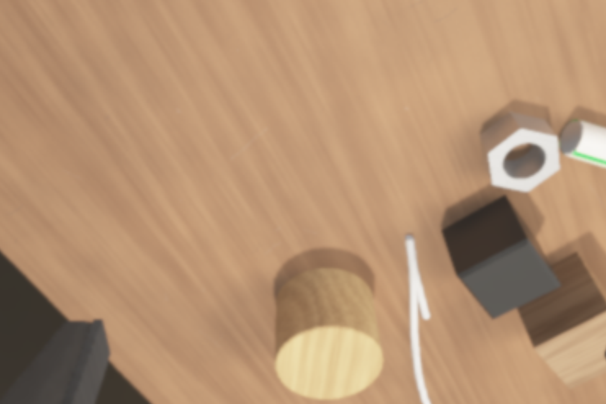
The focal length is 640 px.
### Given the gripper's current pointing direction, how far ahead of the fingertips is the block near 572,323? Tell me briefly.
102 mm more.

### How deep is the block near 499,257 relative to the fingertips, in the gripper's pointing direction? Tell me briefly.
Roughly 103 mm.

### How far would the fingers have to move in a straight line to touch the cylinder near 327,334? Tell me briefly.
145 mm, roughly.

